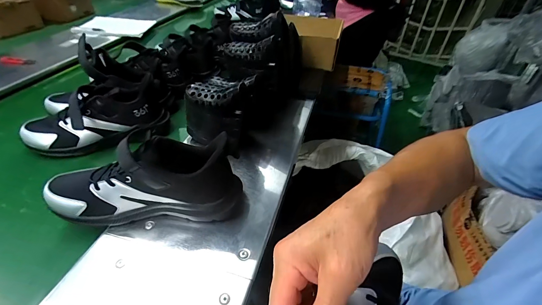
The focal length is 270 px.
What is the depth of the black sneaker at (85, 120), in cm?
56.0
